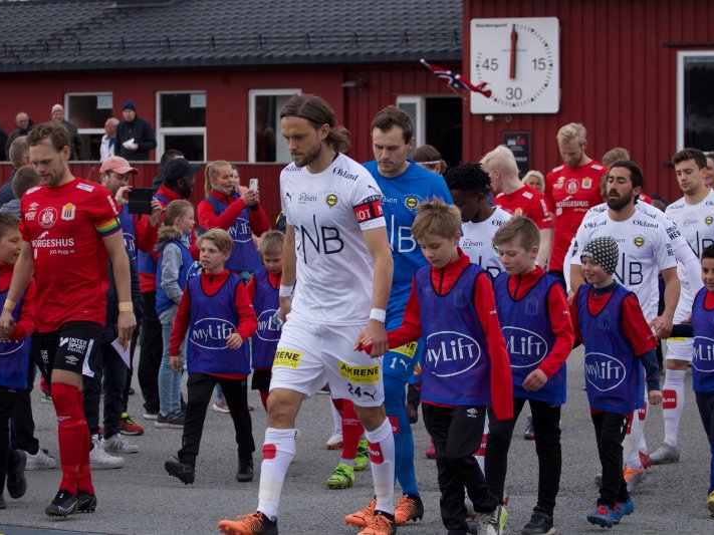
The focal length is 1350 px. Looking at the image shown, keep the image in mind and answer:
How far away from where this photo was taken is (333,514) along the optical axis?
780cm

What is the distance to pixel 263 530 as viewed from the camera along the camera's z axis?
21.9ft

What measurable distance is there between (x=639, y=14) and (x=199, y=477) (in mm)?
13690

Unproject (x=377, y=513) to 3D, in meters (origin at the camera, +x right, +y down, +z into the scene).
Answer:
(0.11, 1.31, 7.17)

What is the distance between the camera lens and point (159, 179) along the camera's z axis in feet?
41.4

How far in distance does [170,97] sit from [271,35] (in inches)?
96.4

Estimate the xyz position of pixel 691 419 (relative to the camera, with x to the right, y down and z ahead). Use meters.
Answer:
(2.82, 1.28, 11.39)

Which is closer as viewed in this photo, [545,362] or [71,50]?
[545,362]

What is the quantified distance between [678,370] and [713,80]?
39.4ft

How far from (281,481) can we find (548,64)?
15230mm

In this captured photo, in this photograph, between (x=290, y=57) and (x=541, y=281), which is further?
(x=290, y=57)

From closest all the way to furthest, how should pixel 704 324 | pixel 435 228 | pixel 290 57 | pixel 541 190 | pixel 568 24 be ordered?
pixel 435 228, pixel 704 324, pixel 541 190, pixel 568 24, pixel 290 57

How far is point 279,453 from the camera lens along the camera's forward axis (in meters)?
6.84

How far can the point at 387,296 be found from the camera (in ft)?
22.7

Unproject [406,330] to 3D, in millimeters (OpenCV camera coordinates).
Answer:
(258, 332, 7087)

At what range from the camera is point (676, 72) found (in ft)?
68.4

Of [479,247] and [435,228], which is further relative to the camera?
[479,247]

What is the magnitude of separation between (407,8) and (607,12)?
22.1ft

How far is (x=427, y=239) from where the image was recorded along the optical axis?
6.90m

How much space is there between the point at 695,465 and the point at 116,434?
4.25 meters

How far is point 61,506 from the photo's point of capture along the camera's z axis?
24.9 ft

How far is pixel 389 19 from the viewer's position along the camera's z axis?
26.2 metres

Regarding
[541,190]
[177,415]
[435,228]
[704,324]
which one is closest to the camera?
[435,228]
